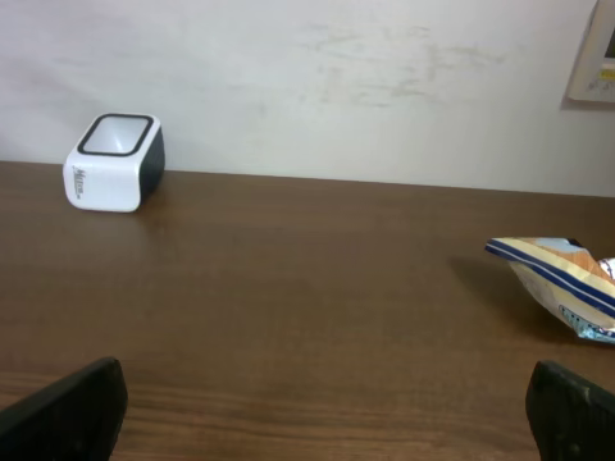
Query: Find which of pixel (x=155, y=65) and pixel (x=346, y=296) lies farther from the camera.
Result: Pixel (x=155, y=65).
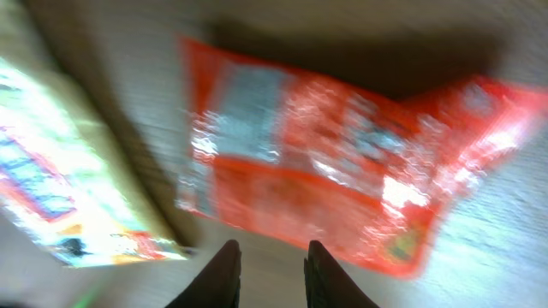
Query: Find which of pixel (x=20, y=76) and pixel (x=348, y=58) lies farther from the camera.
Result: Pixel (x=20, y=76).
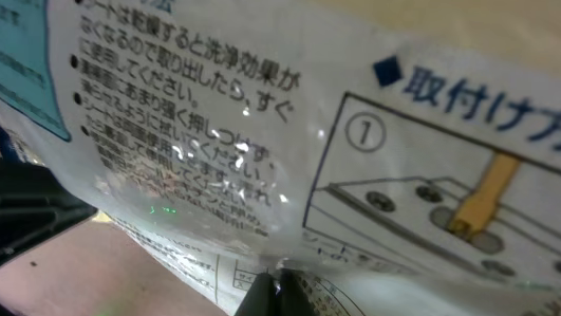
Query: Find which of pixel (x=57, y=298) and pixel (x=387, y=247) lies farther from the camera.
Result: Pixel (x=57, y=298).
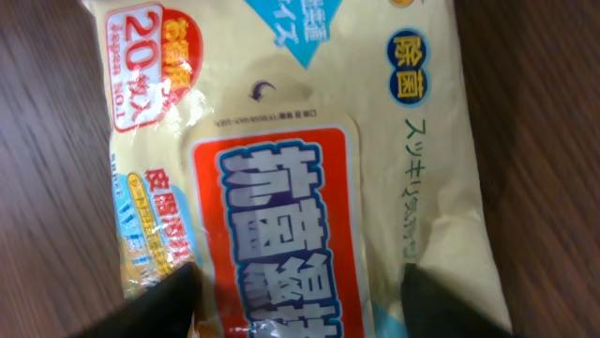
Query: Find which of pixel (x=277, y=310) and pixel (x=136, y=314) lies farther from the camera.
Result: Pixel (x=277, y=310).
